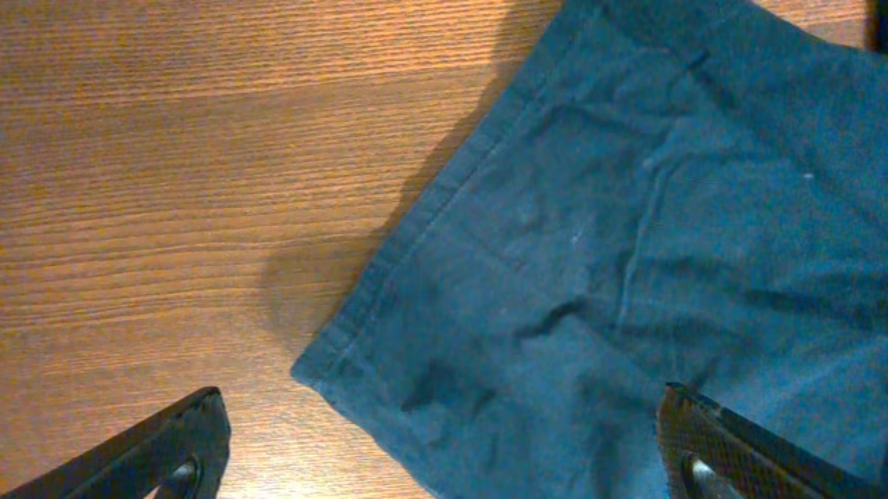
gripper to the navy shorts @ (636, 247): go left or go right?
right
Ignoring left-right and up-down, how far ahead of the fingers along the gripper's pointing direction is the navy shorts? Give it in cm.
approximately 12.6 centimetres
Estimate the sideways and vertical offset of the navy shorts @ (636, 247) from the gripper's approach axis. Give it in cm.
9.3 centimetres to the right, 2.2 centimetres down
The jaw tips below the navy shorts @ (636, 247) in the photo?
yes
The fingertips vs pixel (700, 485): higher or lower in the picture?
higher
